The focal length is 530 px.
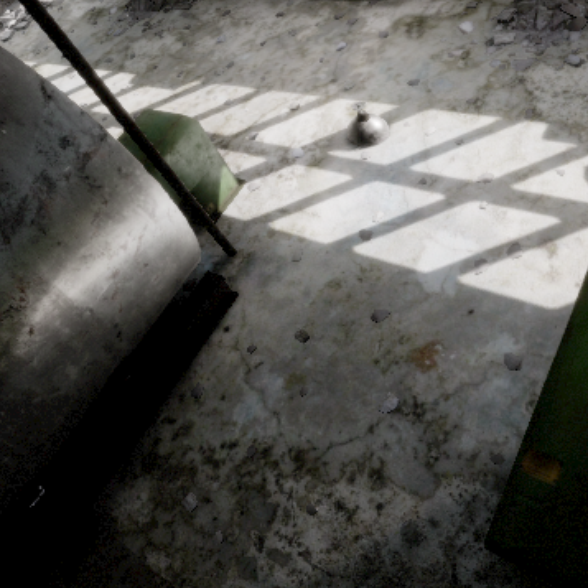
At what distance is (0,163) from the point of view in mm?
3864

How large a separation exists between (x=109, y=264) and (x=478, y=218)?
3.70 metres

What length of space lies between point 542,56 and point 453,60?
1.21m

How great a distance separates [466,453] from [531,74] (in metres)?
4.93

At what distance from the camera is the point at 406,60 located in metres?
7.52

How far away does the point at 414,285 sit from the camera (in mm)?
5408

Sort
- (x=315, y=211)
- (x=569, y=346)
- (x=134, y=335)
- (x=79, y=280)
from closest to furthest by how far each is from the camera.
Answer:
(x=569, y=346), (x=79, y=280), (x=134, y=335), (x=315, y=211)

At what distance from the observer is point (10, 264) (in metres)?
3.94

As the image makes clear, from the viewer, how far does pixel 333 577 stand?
429cm

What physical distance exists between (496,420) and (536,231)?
6.74 feet

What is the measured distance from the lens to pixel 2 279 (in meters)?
3.92

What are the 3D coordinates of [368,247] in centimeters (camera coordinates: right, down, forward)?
(87, -53, 591)

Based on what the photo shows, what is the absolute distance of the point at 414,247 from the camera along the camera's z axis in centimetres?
566

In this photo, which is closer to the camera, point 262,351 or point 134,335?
point 134,335

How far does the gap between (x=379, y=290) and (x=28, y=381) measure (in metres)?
3.23

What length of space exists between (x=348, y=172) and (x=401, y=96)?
1492mm

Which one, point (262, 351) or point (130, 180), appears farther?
point (262, 351)

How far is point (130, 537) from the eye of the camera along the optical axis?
5192 mm

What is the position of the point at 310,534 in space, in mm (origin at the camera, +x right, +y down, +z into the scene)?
(169, 2000, 4538)

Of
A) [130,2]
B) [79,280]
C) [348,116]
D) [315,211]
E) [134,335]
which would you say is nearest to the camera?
[79,280]

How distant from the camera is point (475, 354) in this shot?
4.75m

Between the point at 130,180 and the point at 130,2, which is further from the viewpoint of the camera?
the point at 130,2

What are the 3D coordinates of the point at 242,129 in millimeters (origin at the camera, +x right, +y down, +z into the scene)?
(-734, -2529, 8071)
